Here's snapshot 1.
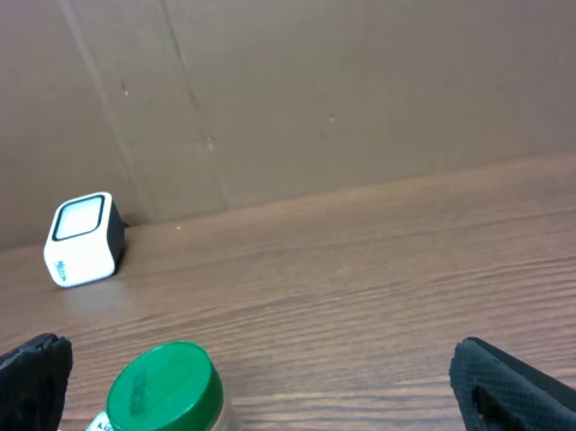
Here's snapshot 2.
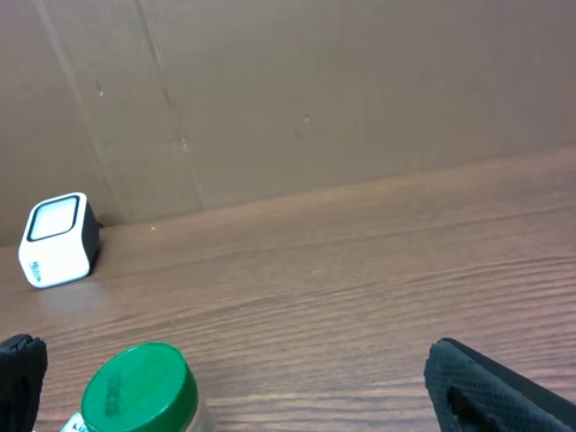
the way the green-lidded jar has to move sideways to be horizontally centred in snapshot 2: right.
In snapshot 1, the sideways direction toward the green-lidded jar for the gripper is left.
